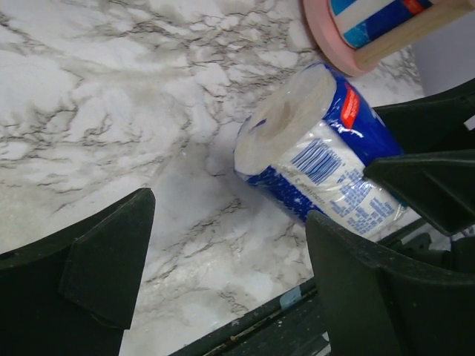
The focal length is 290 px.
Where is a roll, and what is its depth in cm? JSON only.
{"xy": [306, 147], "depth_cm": 18.2}
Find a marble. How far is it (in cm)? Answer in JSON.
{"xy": [128, 96], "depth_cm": 26.8}
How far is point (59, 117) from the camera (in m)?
0.233
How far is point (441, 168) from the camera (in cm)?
18.7
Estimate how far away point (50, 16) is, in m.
0.241
